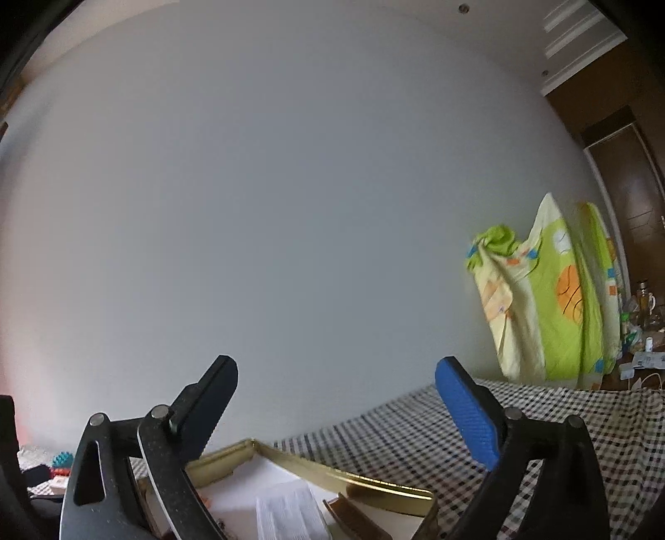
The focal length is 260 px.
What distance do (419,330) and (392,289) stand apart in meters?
0.12

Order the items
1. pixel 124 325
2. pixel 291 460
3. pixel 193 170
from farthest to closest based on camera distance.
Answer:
pixel 193 170, pixel 124 325, pixel 291 460

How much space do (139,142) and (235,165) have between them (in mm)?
273

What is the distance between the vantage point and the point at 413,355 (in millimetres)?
556

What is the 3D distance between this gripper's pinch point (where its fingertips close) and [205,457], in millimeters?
315

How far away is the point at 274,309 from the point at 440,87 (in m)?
1.01

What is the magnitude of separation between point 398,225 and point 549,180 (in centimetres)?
109.3

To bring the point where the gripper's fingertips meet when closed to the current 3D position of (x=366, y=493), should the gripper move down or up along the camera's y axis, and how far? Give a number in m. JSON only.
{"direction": "down", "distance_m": 0.160}

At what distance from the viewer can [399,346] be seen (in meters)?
0.55

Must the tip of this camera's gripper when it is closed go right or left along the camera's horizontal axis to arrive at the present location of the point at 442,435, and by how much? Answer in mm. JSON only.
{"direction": "right", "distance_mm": 156}

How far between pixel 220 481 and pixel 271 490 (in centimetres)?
8.3

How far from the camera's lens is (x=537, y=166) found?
913mm

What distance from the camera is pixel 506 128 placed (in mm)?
864

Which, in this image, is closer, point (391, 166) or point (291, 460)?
point (291, 460)

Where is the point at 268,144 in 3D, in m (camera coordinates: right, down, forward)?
(-0.153, -0.315, 0.524)

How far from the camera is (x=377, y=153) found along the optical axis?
611mm

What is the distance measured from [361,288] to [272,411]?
304 mm

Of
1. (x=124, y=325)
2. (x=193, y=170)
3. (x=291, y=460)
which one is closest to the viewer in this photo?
(x=291, y=460)

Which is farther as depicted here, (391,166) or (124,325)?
(391,166)

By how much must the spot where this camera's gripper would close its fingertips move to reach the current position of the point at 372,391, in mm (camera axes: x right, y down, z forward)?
(75, 188, 381)

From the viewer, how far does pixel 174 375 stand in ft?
1.29

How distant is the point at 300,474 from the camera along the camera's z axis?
258 mm

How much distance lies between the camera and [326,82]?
23.75 inches

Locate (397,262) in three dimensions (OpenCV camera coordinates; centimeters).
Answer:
(13.7, -4.6, 58.0)

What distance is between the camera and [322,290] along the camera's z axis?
0.52 metres

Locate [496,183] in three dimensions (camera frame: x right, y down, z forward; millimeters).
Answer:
(569, -353, 758)

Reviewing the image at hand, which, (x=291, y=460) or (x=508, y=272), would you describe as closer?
(x=291, y=460)
